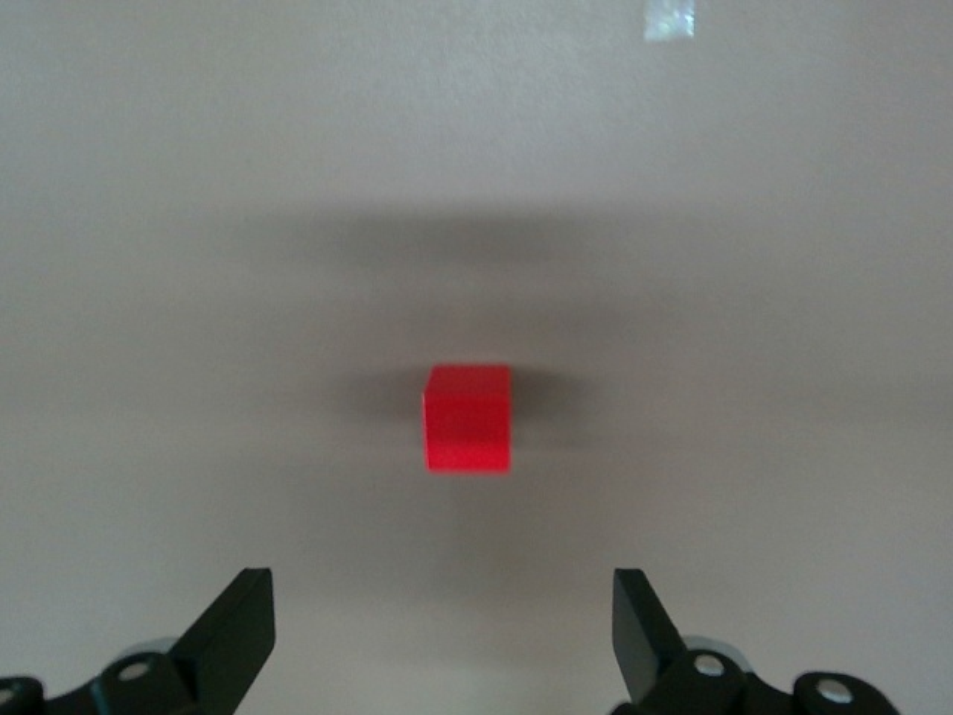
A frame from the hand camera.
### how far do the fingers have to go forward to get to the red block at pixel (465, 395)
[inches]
5.7

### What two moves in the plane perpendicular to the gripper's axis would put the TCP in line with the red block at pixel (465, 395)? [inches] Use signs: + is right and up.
0.1, 1.3

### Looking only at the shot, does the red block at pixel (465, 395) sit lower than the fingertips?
No.

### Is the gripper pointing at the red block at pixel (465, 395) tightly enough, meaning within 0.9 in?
No.

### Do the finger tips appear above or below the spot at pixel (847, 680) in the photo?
Above.

